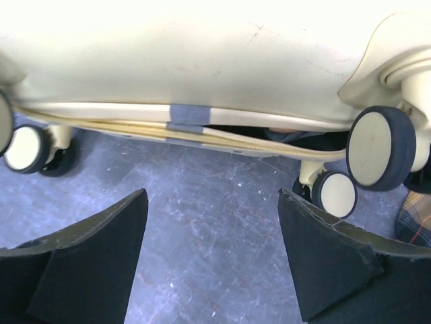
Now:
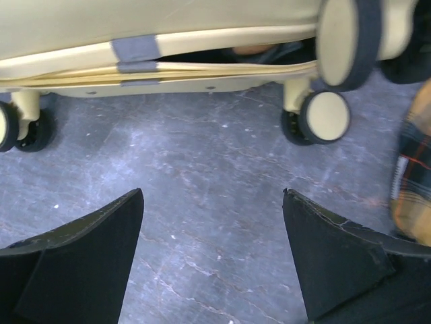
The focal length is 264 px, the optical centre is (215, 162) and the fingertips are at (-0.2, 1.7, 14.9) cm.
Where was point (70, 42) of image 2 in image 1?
[130, 99]
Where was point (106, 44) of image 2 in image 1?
[163, 106]
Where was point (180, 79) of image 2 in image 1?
[219, 145]
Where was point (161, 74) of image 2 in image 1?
[203, 137]
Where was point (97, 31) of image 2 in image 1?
[158, 95]
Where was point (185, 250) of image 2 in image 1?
[181, 301]
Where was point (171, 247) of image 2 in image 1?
[167, 295]
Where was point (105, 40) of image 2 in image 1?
[164, 103]
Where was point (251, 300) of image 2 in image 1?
out of view
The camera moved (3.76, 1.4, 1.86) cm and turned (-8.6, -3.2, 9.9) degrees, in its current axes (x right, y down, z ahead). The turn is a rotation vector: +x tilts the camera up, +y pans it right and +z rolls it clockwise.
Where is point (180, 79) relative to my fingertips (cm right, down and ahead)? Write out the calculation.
Same point in image 1: (219, 145)
Lens distortion: small
Corrected for the turn = (219, 145) rotated by (8.6, 3.2, -9.9) degrees = (227, 103)
Disparity in x = 227 - 180 = 47 px
Pixels from centre = 227 - 215 = 12 px
Depth = (focal length × move right - pixels from centre × move ahead) / disparity = (264 × 3.76 - 12 × 1.86) / 47 = (992.64 - 22.32) / 47 = 970.32 / 47 = 20.6 cm
Right of the camera = (x - centre x) × depth / focal length = (180 - 215) × 20.6 / 264 = -2.7 cm
Down from the camera = (y - centre y) × depth / focal length = (79 - 162) × 20.6 / 264 = -6.5 cm
Offset = (right, down, depth) - fingertips = (-2.7, -6.5, 20.6) - (-0.2, 1.7, 14.9) = (-2.5, -8.2, 5.7) cm
Between the fingers? no
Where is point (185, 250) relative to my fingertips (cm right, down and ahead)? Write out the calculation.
Same point in image 1: (181, 301)
Lens distortion: small
Corrected for the turn = (181, 301) rotated by (8.6, 3.2, -9.9) degrees = (217, 256)
Disparity in x = 217 - 185 = 32 px
Pixels from centre = 217 - 215 = 2 px
Depth = (focal length × move right - pixels from centre × move ahead) / disparity = (264 × 3.76 - 2 × 1.86) / 32 = (992.64 - 3.72) / 32 = 988.92 / 32 = 30.9 cm
Right of the camera = (x - centre x) × depth / focal length = (185 - 215) × 30.9 / 264 = -3.5 cm
Down from the camera = (y - centre y) × depth / focal length = (250 - 162) × 30.9 / 264 = 10.3 cm
Offset = (right, down, depth) - fingertips = (-3.5, 10.3, 30.9) - (-0.2, 1.7, 14.9) = (-3.3, 8.6, 16.0) cm
Between the fingers? no
